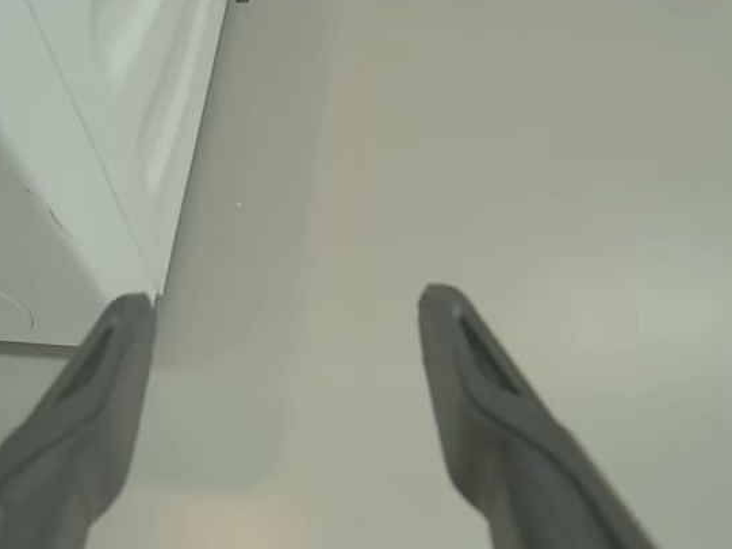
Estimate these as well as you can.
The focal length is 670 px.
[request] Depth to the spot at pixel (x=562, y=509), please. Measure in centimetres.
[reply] 8.1 cm.
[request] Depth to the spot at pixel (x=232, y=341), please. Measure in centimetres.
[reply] 44.3 cm.
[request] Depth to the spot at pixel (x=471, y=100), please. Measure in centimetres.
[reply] 55.1 cm.
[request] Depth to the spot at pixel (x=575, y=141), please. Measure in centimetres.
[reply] 53.4 cm.
